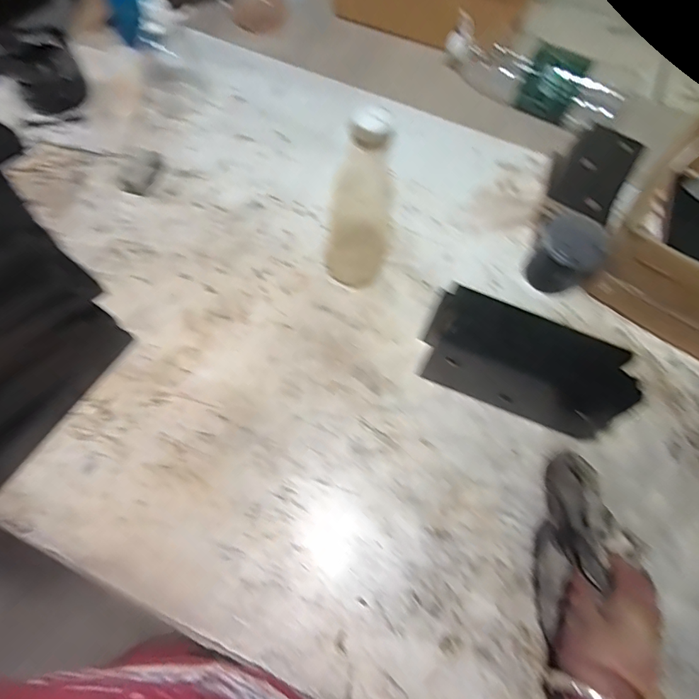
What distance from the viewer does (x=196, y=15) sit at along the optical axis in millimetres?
919

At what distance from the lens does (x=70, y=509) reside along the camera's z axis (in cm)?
45.2

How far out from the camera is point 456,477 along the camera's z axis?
493mm

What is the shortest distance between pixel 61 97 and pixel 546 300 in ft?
2.71

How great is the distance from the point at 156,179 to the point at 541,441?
648 mm

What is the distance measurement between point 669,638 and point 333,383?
43.3 cm

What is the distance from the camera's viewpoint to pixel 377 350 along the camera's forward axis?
56.5cm

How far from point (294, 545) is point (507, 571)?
0.720 feet

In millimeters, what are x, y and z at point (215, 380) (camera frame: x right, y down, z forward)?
(-159, 36, 529)

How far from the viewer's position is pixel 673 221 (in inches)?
23.90

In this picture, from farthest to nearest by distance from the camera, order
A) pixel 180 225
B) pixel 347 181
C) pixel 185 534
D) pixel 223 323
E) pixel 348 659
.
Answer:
1. pixel 180 225
2. pixel 223 323
3. pixel 347 181
4. pixel 185 534
5. pixel 348 659

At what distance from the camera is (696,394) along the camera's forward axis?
581 millimetres

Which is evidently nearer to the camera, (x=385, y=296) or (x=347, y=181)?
(x=347, y=181)

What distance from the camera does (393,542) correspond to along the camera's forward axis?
46.1 centimetres

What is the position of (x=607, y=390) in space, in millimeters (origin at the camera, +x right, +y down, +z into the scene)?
(274, 44, 476)

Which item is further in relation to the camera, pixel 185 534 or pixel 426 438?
pixel 426 438

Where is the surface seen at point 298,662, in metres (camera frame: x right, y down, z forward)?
(-0.046, 0.284, 0.406)

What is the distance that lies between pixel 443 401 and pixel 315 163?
46.2 cm

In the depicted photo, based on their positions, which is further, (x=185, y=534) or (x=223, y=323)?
(x=223, y=323)

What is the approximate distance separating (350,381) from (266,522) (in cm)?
18.2

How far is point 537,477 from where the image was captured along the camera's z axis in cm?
50.5

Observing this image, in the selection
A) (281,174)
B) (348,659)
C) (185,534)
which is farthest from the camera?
(281,174)

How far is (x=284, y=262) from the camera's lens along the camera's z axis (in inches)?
24.87
